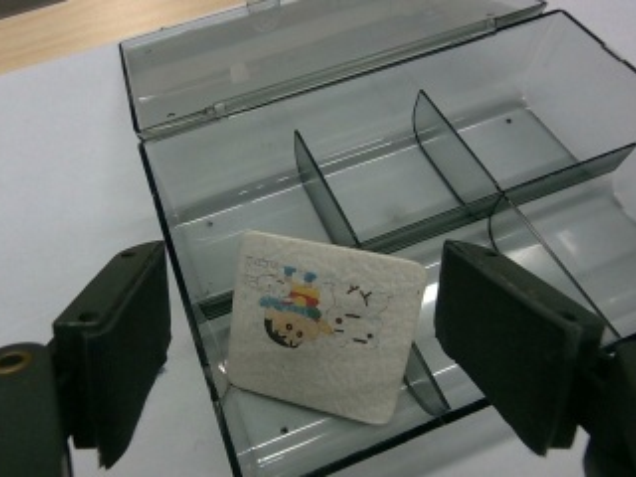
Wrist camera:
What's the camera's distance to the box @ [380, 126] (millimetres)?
about 205 millimetres
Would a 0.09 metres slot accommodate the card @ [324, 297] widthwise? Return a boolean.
true
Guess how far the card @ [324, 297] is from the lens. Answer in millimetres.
about 140 millimetres
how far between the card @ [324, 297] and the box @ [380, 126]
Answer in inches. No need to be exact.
about 4 inches
